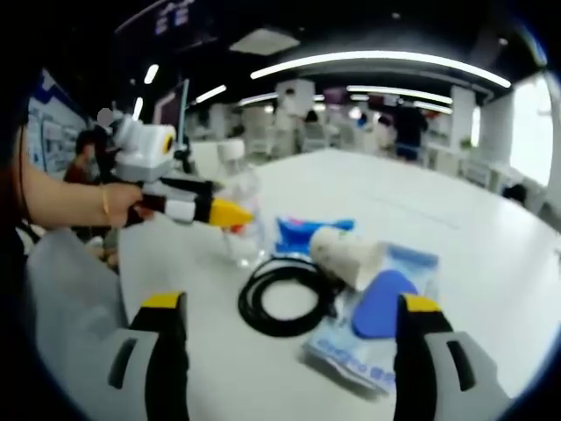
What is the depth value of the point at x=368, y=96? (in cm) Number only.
266.8
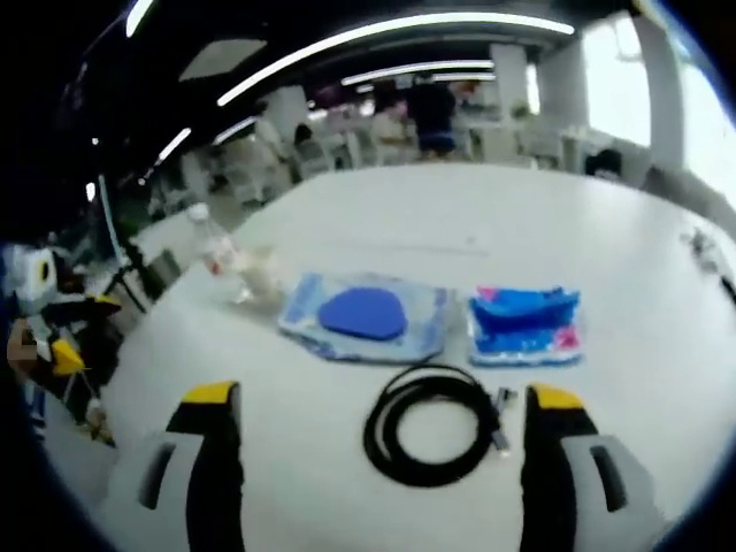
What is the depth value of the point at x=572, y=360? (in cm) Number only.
18.5
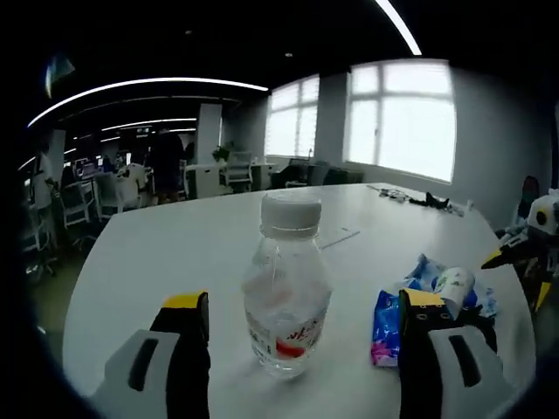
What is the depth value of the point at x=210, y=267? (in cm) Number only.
30.6
